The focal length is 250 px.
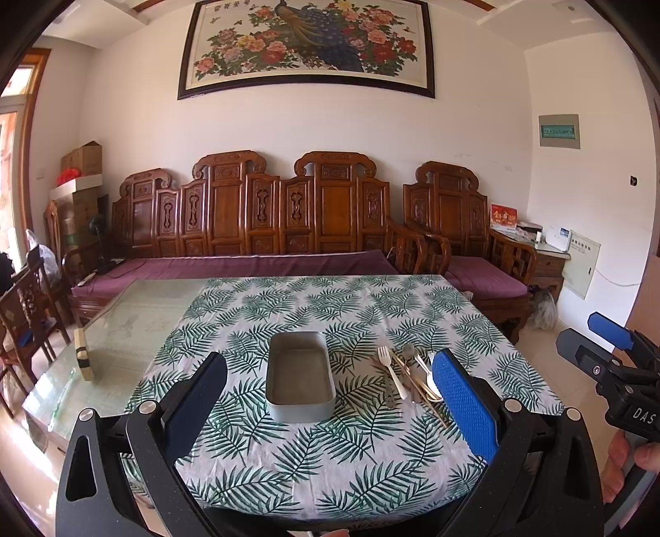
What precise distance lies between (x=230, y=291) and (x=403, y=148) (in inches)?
56.06

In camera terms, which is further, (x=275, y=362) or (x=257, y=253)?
(x=257, y=253)

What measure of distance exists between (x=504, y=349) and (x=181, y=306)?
99.6cm

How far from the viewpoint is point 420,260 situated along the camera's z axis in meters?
1.078

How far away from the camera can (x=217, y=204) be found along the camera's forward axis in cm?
149.3

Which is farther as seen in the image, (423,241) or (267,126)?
(267,126)

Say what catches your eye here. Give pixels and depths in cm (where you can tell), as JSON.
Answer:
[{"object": "empty grey metal tray", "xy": [300, 377], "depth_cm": 50.2}, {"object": "small wooden block", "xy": [83, 355]}, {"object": "leaf-print tablecloth", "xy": [330, 314], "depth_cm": 73.9}]

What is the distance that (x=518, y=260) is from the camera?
4.222ft

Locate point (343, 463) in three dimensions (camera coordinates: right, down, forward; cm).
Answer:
(2.1, 28.7, 32.6)

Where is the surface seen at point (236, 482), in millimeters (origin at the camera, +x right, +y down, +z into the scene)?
(-141, 304, 274)

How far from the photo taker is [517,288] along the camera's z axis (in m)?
1.147

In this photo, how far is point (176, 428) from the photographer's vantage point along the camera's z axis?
0.212 ft

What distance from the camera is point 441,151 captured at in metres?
1.511

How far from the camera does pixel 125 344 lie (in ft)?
1.729

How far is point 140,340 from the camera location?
0.555 metres

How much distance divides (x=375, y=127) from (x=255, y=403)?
1.663 meters

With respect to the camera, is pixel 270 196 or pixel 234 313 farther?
pixel 270 196

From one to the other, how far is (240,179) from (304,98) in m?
0.681
